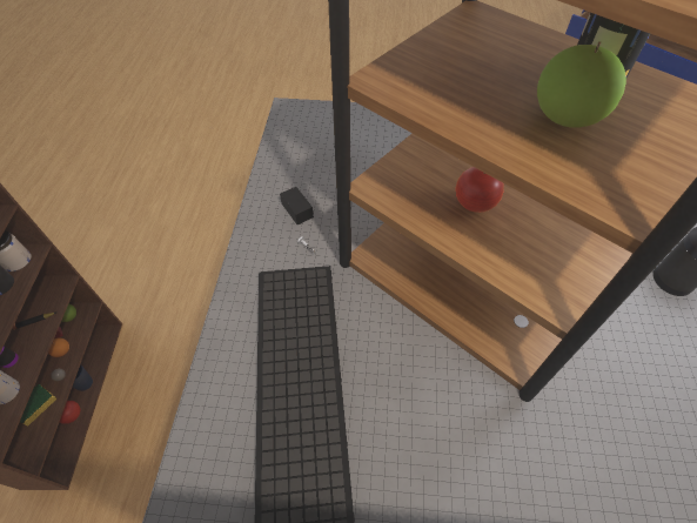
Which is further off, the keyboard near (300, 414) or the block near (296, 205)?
block
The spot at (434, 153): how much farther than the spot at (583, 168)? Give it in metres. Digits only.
0.279
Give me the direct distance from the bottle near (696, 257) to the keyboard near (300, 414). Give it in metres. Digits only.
0.678
